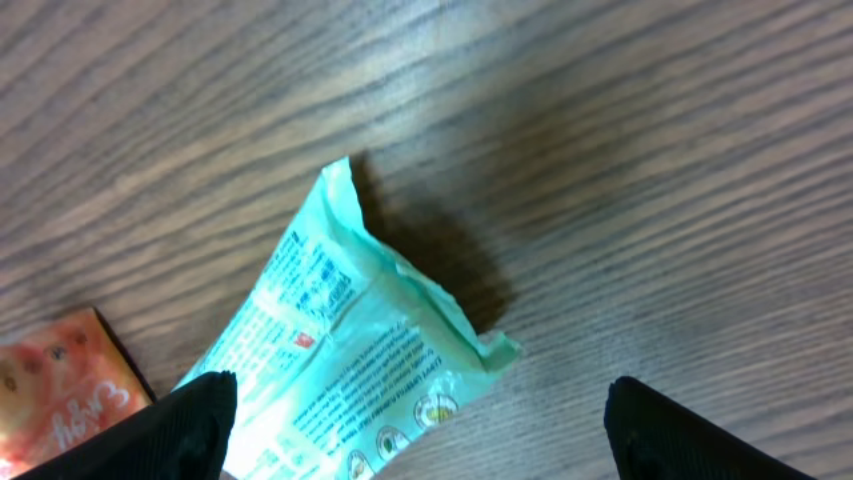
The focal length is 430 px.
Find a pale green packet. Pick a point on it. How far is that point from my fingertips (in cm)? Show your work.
Where the fingertips would meet: pixel (422, 397), depth ≈ 9.5 cm
Pale green packet: pixel (351, 348), depth ≈ 12.6 cm
Ahead = object depth - fingertip depth = 12.6 - 9.5 = 3.1 cm
Right of the fingertips ≈ -2.1 cm
Down from the fingertips ≈ -0.3 cm
Straight-line distance = √(ahead² + right² + down²) = √(3.1² + (-2.1)² + (-0.3)²) = 3.8 cm
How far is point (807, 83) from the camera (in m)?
0.113
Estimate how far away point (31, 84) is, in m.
0.139
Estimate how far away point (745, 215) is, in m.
0.125
